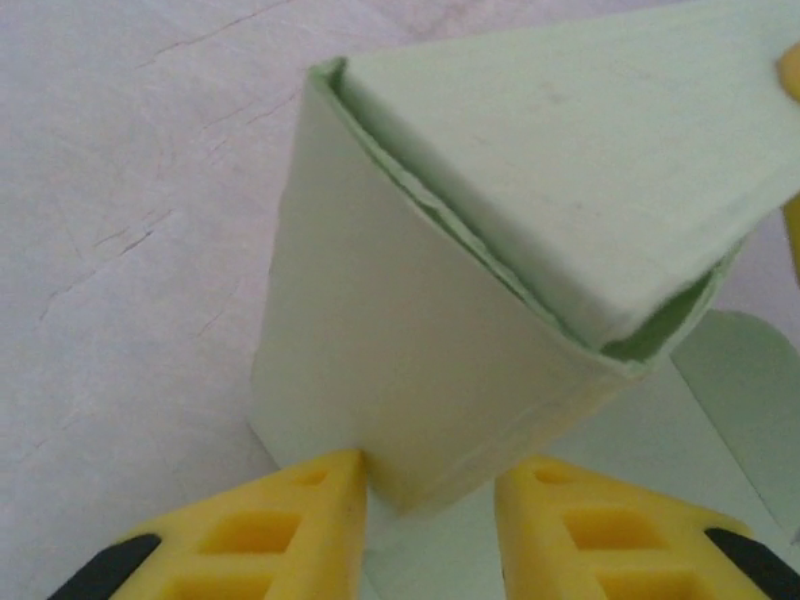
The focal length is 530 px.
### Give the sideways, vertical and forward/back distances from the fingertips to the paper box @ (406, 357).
0.3 cm to the left; 3.7 cm up; 1.7 cm back.

